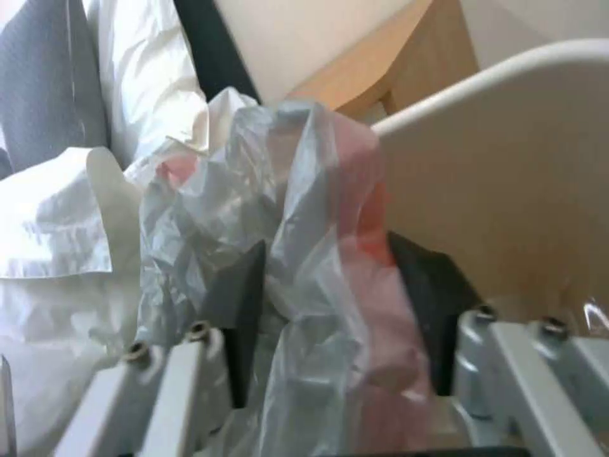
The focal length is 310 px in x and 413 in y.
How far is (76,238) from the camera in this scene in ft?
1.187

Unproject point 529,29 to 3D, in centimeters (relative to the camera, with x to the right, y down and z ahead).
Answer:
(35.0, -23.5, 48.0)

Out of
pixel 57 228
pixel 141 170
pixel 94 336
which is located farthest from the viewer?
pixel 141 170

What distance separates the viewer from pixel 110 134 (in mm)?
696

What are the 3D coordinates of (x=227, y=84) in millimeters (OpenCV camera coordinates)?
(-198, -276, 785)

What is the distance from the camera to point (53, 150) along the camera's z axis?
58.9 centimetres

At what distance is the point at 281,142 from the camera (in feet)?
0.407

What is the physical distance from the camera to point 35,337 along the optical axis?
403 mm

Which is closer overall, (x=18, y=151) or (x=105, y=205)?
(x=105, y=205)

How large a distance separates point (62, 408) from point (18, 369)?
6.3 centimetres

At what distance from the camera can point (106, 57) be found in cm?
66.5

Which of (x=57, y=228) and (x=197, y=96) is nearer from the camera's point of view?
(x=57, y=228)

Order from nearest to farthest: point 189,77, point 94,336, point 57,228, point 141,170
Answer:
point 57,228
point 94,336
point 141,170
point 189,77

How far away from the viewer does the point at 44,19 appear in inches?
23.42

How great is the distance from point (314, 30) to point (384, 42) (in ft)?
0.936

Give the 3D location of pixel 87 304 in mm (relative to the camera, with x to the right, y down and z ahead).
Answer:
(-312, 80, 438)

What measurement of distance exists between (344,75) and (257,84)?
0.438m

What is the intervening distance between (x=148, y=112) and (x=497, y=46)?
0.671 meters

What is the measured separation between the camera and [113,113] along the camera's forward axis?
683 mm

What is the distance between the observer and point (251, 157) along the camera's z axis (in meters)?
0.133

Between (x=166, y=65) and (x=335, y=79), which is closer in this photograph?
(x=335, y=79)

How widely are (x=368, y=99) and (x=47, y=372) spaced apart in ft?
1.556

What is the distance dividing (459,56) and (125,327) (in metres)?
0.589
